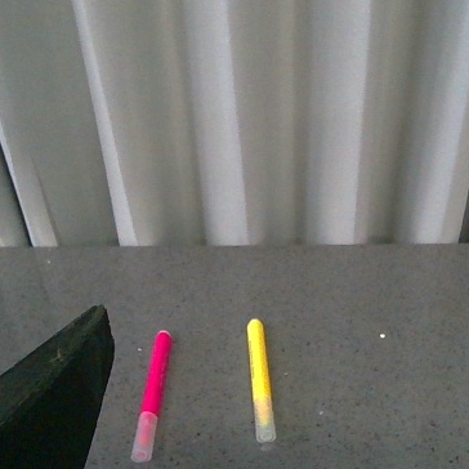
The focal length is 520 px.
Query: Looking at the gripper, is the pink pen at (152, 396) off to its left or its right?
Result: left
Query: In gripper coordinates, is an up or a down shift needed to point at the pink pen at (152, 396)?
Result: down
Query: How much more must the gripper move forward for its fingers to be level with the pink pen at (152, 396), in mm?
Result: approximately 221 millimeters
